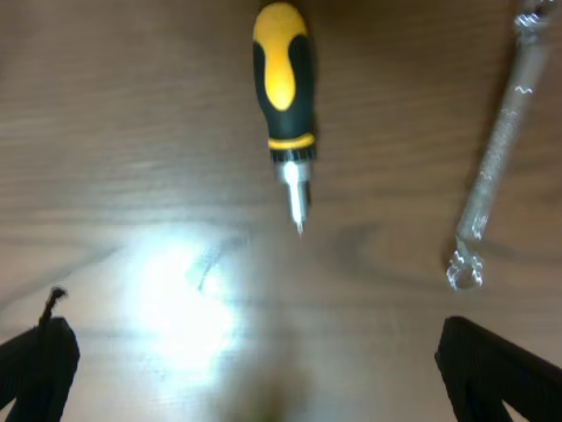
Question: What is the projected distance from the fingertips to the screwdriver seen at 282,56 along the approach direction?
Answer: 0.117 meters

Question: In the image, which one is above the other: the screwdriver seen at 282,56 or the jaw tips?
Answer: the screwdriver seen at 282,56

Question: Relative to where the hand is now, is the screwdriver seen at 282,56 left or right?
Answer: right

